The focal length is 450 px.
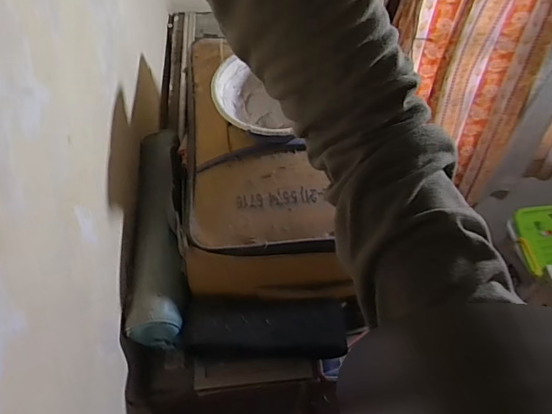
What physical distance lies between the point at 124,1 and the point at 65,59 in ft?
1.146

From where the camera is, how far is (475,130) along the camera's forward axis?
1.929 metres

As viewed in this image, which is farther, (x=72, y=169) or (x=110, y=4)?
(x=110, y=4)

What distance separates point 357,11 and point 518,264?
2314 mm

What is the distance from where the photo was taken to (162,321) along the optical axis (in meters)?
0.696

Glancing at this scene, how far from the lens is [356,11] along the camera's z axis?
21.6cm

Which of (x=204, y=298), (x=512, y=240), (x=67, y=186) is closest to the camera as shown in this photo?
(x=67, y=186)

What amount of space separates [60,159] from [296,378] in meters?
0.494

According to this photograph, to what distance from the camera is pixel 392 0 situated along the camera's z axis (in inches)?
60.90

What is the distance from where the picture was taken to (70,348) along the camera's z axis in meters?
0.516

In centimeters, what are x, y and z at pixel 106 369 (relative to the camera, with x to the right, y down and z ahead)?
(-24.1, 23.1, 63.9)

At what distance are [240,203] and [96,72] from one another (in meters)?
0.290

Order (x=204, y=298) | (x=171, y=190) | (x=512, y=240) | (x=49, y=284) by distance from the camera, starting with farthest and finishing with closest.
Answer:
1. (x=512, y=240)
2. (x=171, y=190)
3. (x=204, y=298)
4. (x=49, y=284)

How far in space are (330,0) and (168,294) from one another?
23.97 inches

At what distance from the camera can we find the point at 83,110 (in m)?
0.597

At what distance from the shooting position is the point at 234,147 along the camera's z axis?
2.431 ft

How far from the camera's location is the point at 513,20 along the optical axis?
1627mm

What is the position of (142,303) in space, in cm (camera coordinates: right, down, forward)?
(-21.2, 15.4, 71.3)

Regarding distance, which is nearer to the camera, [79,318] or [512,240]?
[79,318]

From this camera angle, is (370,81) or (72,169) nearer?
(370,81)

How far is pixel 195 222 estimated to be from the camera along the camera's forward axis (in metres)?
0.717

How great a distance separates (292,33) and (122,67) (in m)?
0.689

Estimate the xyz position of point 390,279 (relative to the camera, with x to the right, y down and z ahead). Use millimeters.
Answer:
(62, 39, 244)
